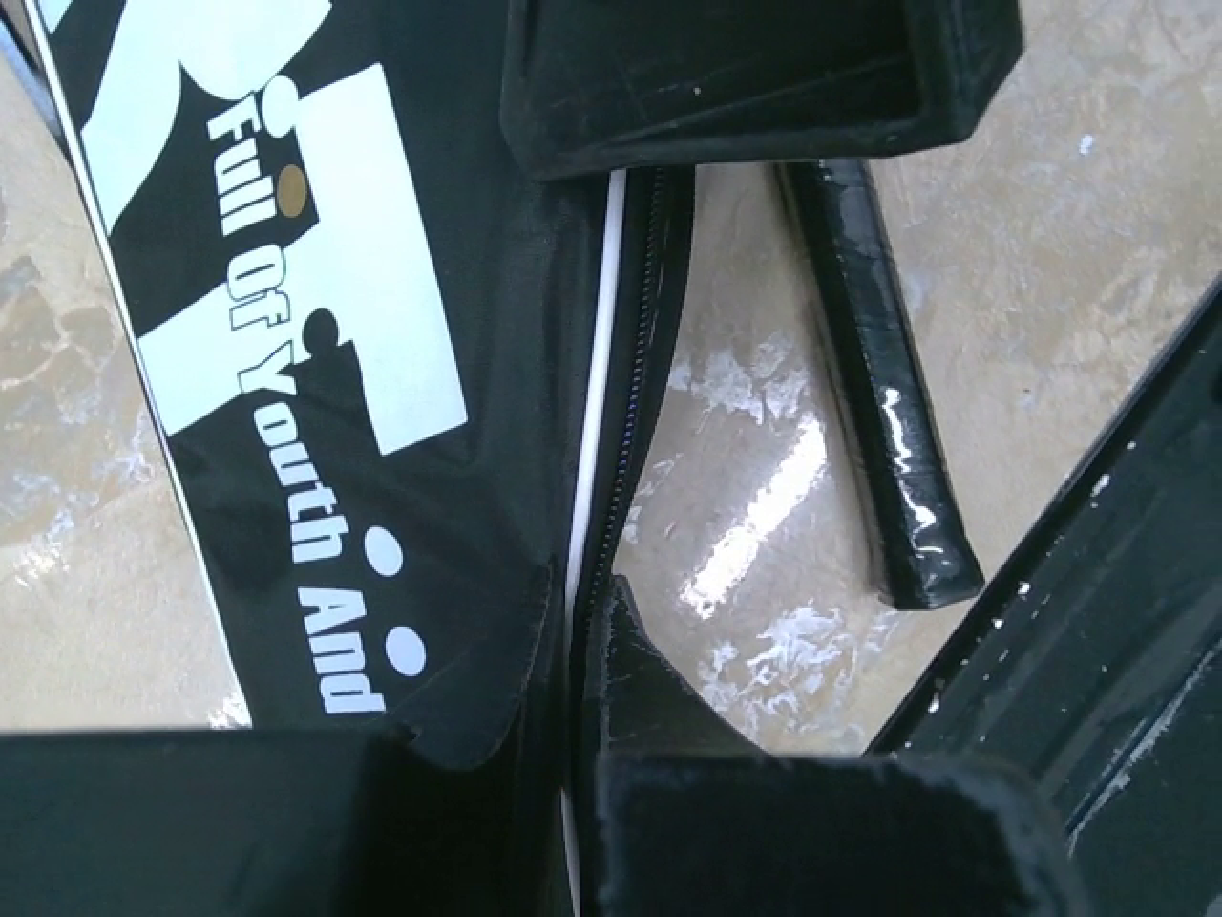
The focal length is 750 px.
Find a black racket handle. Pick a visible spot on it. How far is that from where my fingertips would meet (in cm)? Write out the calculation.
Where the fingertips would meet: pixel (582, 587), depth ~ 14.8 cm
Black racket handle: pixel (927, 564), depth ~ 21.7 cm
Forward = object depth - fingertip depth = 21.7 - 14.8 = 6.9 cm
Right of the fingertips ~ 9.7 cm
Down from the fingertips ~ 0.5 cm
Total distance = sqrt(forward**2 + right**2 + down**2) = sqrt(6.9**2 + 9.7**2 + 0.5**2) = 11.9 cm
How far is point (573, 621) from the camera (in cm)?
11.5
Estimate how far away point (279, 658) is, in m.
0.185
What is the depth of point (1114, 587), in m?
0.239
